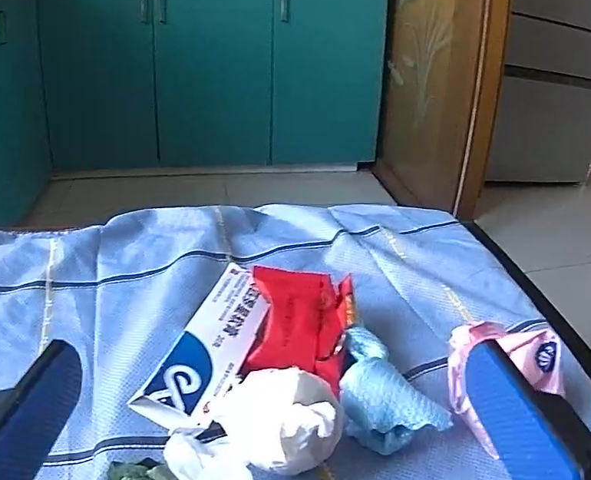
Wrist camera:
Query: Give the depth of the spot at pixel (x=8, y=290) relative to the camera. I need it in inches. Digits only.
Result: 12.9
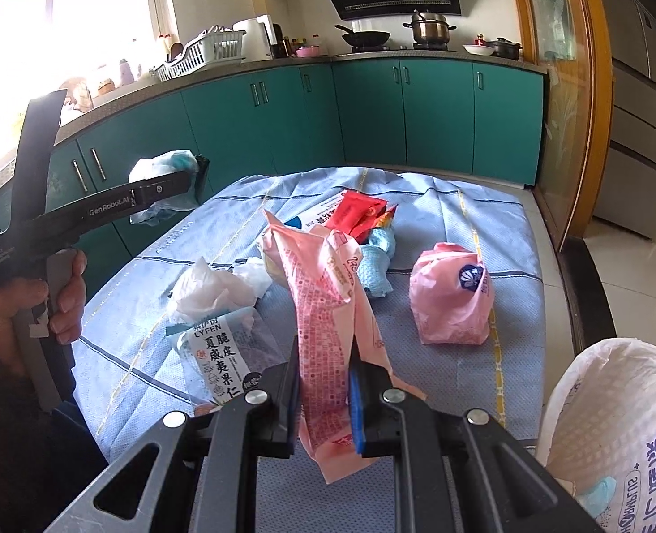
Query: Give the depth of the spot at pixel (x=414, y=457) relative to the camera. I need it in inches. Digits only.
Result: 1.9
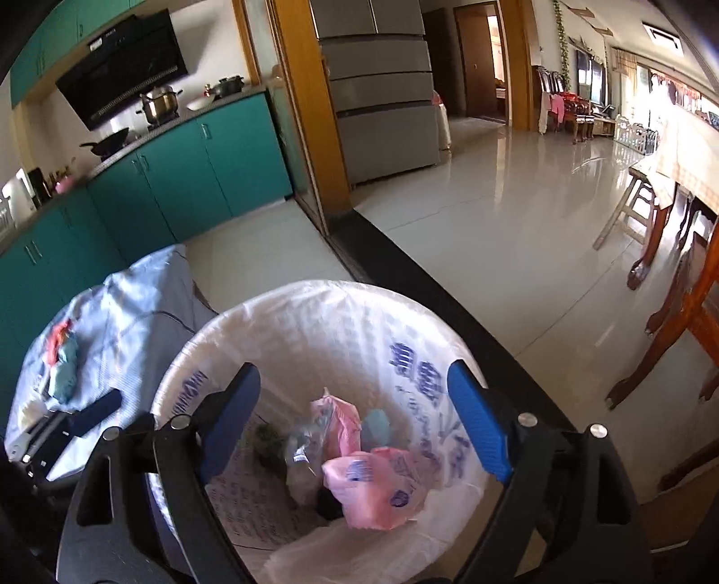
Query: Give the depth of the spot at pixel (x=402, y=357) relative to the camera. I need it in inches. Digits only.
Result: 10.2
